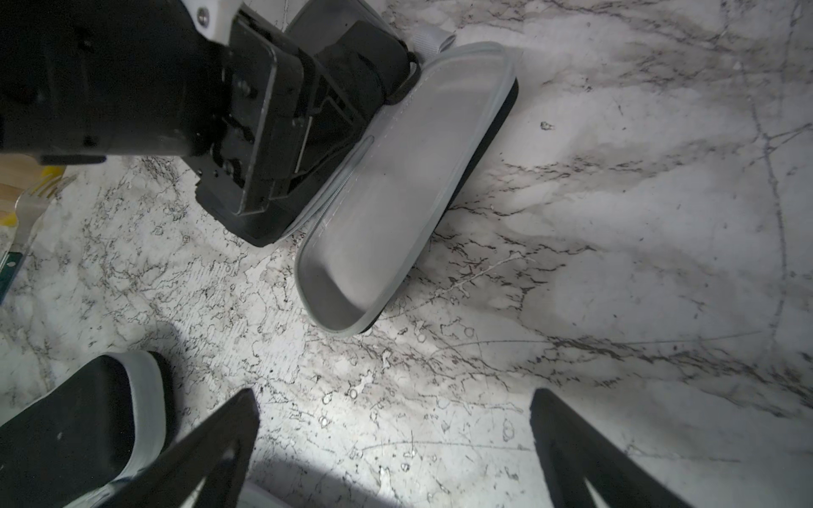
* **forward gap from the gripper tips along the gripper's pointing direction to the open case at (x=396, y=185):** 13.6 centimeters
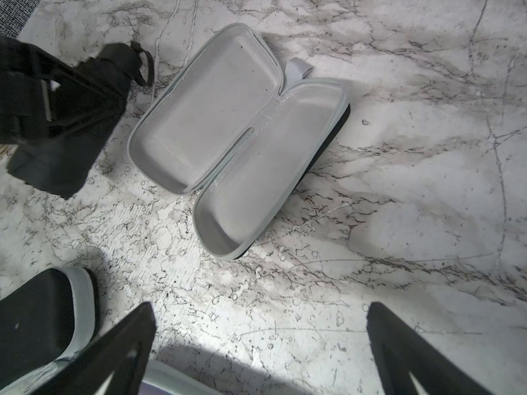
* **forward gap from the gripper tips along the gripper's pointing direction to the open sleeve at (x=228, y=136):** 18.2 centimeters
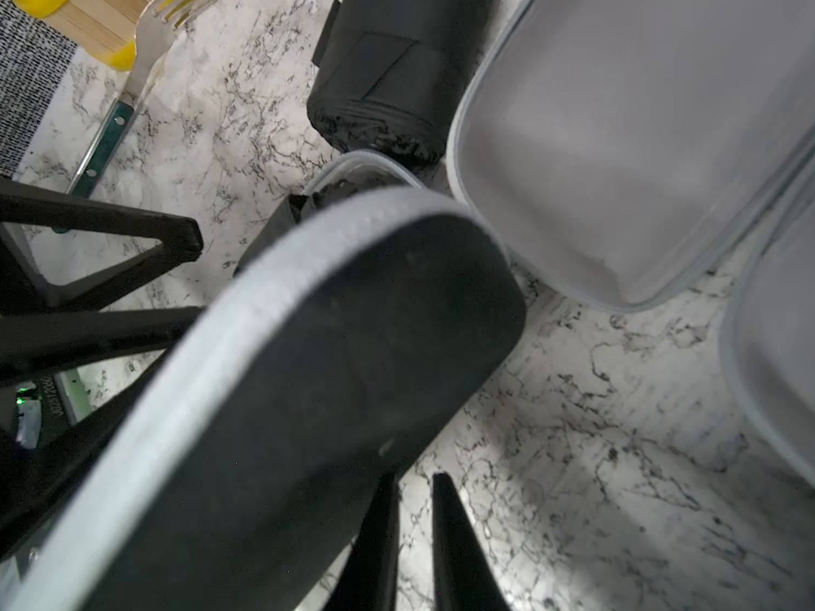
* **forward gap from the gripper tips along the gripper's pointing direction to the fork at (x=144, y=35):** 27.1 centimeters
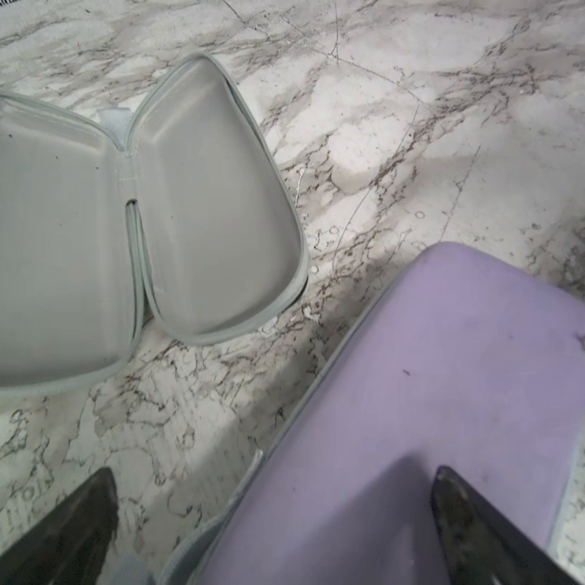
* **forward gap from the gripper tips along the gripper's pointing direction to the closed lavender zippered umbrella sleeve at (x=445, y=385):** 2.0 centimeters
